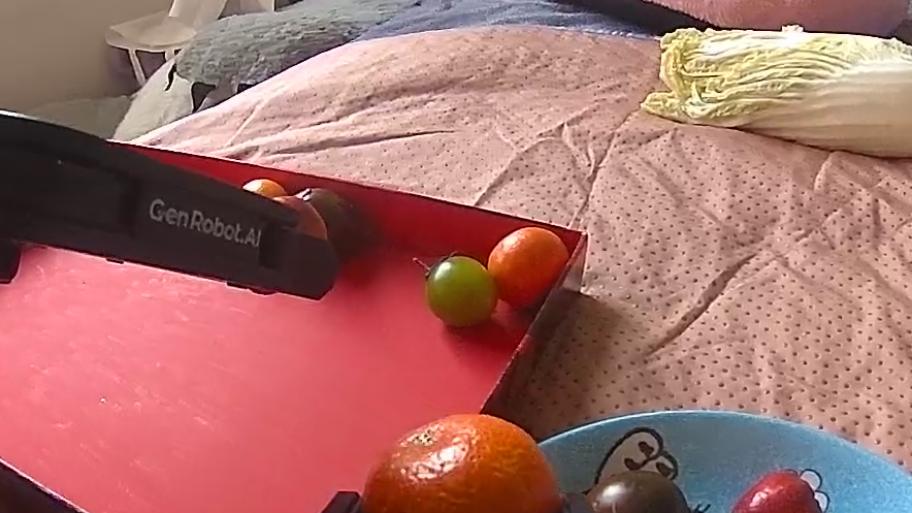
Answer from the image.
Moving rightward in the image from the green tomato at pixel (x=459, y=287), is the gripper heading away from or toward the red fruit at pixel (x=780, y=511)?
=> toward
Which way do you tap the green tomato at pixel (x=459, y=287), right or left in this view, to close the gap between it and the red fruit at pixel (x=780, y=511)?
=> right
